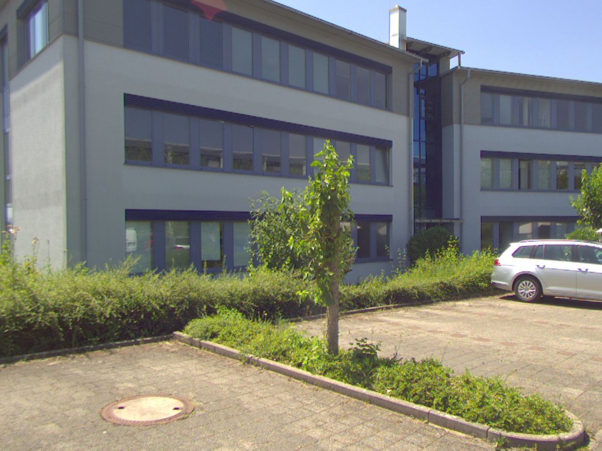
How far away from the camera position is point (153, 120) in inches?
617

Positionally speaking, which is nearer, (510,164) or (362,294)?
(362,294)

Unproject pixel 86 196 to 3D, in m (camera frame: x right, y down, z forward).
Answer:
(-5.79, -0.76, 14.13)

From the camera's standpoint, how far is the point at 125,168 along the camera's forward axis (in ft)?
48.9

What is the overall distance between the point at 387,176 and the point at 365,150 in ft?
5.14

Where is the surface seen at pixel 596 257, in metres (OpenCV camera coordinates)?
(7.21, 0.75, 12.39)

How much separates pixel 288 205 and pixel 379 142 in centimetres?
1784

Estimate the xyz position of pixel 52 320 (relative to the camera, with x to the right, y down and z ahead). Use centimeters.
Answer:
(-291, 108, 610)

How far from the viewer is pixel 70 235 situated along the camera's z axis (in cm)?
1390

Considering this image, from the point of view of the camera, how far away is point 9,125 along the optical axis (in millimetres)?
18005

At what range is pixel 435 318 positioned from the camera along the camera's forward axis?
358 inches

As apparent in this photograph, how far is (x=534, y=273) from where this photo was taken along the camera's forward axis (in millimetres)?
12283

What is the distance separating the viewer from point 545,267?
11.8 meters

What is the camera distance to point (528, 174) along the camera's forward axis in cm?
2759

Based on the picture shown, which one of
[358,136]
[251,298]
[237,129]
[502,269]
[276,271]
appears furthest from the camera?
[358,136]

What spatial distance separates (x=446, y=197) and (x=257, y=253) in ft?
55.3

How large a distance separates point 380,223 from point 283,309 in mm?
14337

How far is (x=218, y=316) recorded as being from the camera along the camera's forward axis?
6.99m

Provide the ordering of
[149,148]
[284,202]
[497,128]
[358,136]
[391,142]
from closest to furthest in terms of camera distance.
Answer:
[284,202]
[149,148]
[358,136]
[391,142]
[497,128]

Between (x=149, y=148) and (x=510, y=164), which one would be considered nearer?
(x=149, y=148)

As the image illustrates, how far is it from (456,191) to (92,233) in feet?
57.3

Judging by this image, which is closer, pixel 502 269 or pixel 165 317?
pixel 165 317

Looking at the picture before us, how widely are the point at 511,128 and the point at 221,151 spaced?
1647 cm
